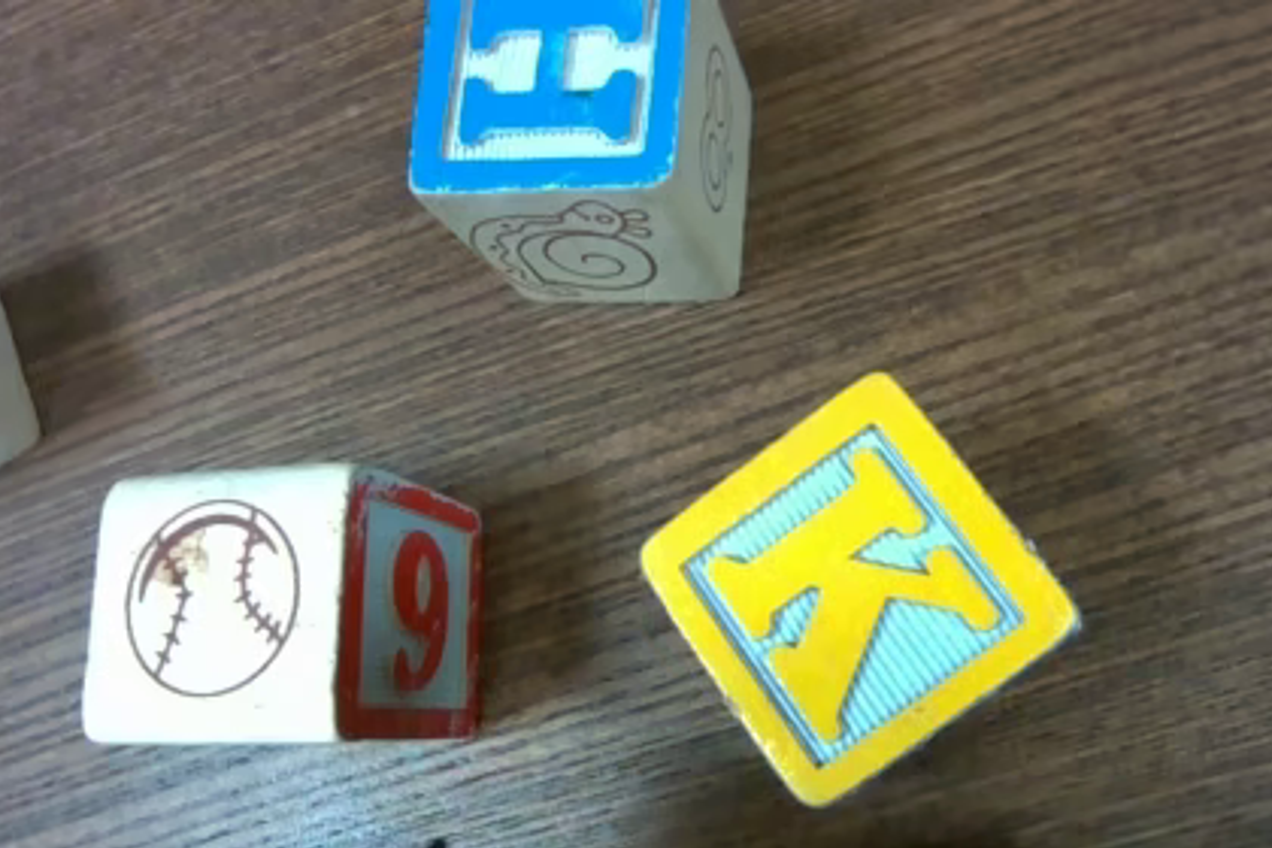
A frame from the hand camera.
Input: Check whether the width of the yellow-faced cube located at <864, 601> is under 6 centimeters. True or false?
Output: true
Input: Estimate how far from the lens the yellow-faced cube located at <864, 601> is. Answer in cm. Number only.
Output: 9
